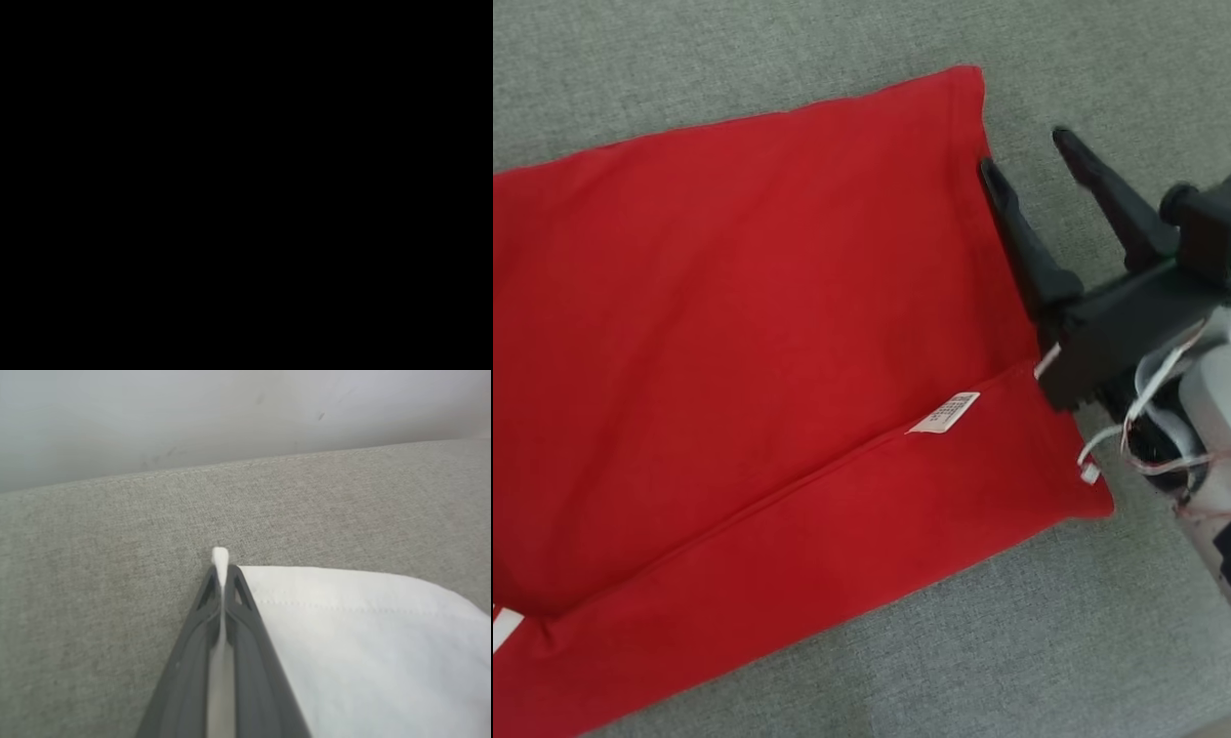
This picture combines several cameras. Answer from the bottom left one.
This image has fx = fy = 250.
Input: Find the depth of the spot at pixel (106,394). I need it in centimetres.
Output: Looks like 14.6 centimetres.
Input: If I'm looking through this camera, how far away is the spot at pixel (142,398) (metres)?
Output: 0.157 metres, roughly.
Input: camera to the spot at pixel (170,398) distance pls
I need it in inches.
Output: Around 6.5 inches.
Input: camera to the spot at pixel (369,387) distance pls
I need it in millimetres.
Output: 225 millimetres or so.
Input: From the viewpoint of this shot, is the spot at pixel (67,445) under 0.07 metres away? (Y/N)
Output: N.
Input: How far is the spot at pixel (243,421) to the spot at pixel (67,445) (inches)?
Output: Approximately 5.6 inches.
